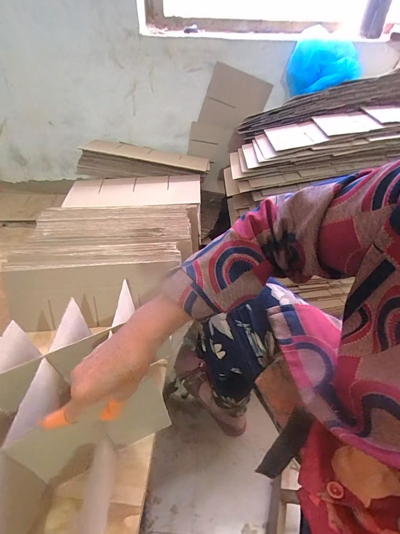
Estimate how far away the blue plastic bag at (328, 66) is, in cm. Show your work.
Endpoints: (286, 68), (361, 68)
Actual size ~ 19.3 cm
Apparent size = 361 - 286 = 75 px
Focal length ~ 280 px
Depth = focal length * actual size / apparent size = 280 * 19.3 / 75 = 72.1 cm
